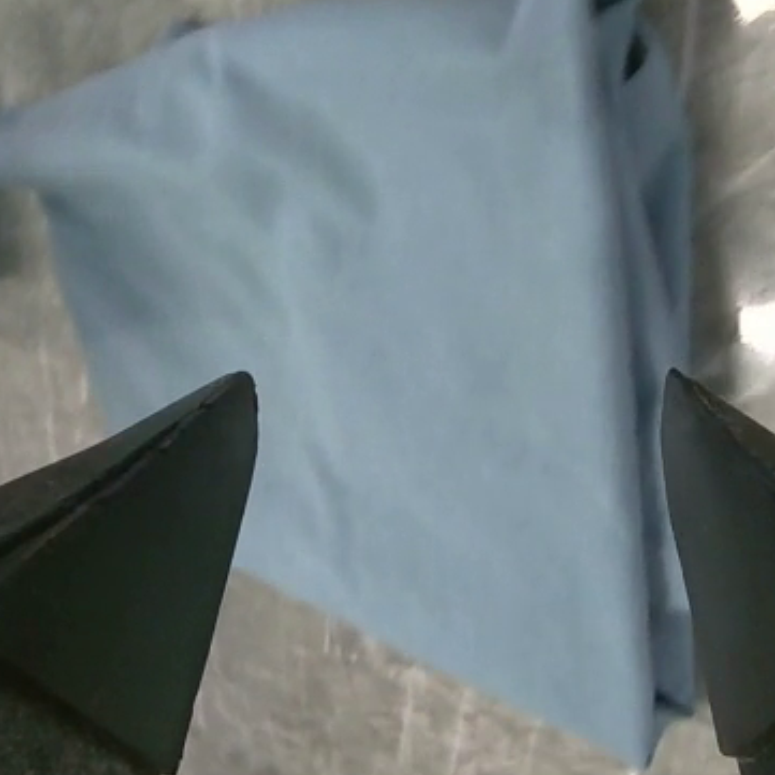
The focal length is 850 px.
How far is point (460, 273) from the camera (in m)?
0.232
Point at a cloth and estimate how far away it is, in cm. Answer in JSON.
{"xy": [393, 205], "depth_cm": 24.1}
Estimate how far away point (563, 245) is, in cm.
19.9
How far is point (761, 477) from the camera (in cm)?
9.5
